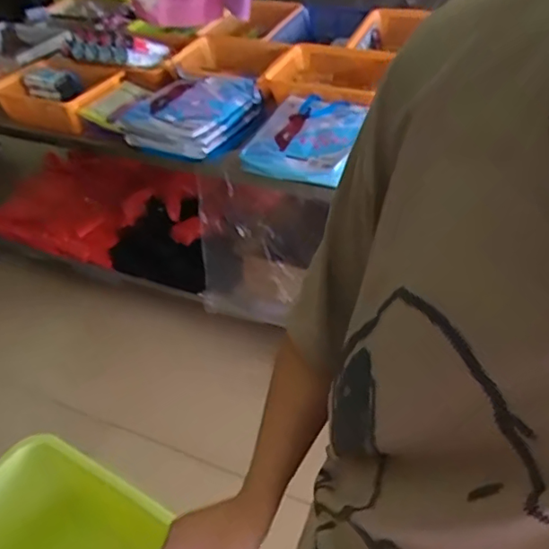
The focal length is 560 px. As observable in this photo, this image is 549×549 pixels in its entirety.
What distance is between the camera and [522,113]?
25.3 centimetres

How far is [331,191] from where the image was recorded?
4.549ft

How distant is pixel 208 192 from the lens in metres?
1.719

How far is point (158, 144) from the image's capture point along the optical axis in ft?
4.926

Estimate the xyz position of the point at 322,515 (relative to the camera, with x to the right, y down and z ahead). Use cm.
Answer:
(3.8, 19.3, 44.9)

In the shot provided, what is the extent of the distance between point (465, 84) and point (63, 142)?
179.7cm

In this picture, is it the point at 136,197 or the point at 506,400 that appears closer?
the point at 506,400

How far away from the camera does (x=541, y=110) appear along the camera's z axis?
0.802 ft

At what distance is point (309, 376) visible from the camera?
55.1cm

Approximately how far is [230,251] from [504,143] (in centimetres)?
165.0

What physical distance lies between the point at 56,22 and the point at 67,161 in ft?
2.191

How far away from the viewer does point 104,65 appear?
1858 millimetres

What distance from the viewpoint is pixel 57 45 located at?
210.4 centimetres

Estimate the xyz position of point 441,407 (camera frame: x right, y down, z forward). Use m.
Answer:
(0.090, 0.071, 0.300)

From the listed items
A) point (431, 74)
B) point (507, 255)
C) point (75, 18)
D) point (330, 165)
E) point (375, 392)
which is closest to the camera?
point (507, 255)

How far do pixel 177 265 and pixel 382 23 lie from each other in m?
1.158

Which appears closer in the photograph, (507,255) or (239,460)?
(507,255)

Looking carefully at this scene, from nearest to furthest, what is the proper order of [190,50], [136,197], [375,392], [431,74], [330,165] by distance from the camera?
[431,74] → [375,392] → [330,165] → [190,50] → [136,197]

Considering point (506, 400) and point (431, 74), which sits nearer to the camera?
point (506, 400)

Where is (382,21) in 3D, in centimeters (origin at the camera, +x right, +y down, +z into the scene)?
(39.5, -92.7, 204.8)

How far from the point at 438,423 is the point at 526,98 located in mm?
172

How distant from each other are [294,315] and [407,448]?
0.225m

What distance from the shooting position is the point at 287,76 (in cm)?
180.8
